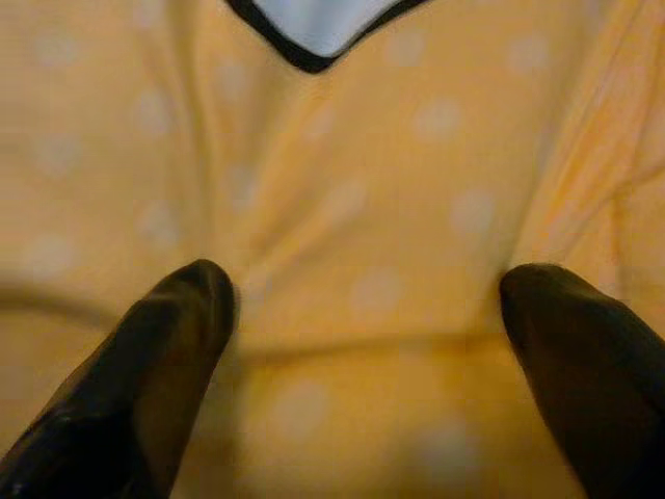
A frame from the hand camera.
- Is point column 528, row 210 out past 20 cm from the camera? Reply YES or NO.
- NO
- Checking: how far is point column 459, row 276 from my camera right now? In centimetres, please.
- around 9.9 cm
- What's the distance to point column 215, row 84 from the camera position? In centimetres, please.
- around 10.8 cm
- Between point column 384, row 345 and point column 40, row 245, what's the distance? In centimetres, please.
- around 8.1 cm
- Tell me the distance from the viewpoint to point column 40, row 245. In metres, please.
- around 0.094 m
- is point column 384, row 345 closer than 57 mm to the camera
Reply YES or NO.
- NO
